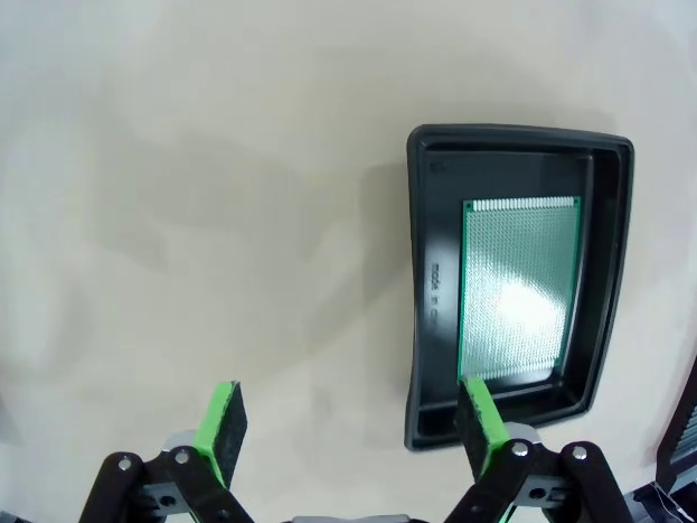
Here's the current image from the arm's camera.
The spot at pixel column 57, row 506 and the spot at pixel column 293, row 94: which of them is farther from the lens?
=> the spot at pixel column 57, row 506
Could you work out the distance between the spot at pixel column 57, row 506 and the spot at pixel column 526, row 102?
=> 53.4 centimeters
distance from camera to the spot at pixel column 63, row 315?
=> 21.8 centimeters
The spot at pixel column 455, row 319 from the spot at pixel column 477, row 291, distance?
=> 2.2 centimeters
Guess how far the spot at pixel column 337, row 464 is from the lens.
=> 26.9 centimeters
